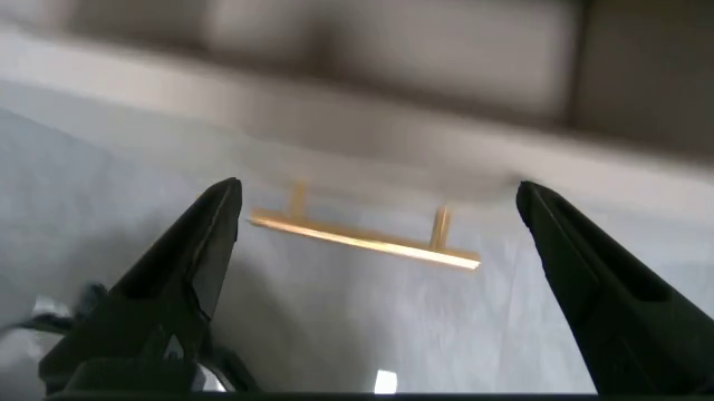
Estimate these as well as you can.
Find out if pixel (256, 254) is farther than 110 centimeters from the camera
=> no
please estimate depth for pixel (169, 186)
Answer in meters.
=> Close to 0.674 meters.
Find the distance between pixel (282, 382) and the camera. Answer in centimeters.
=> Roughly 63.7 centimeters.
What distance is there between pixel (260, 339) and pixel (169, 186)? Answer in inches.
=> Looks like 12.8 inches.
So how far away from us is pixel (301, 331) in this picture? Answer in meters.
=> Approximately 0.646 meters.
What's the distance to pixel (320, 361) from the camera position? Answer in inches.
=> Somewhere near 25.2 inches.
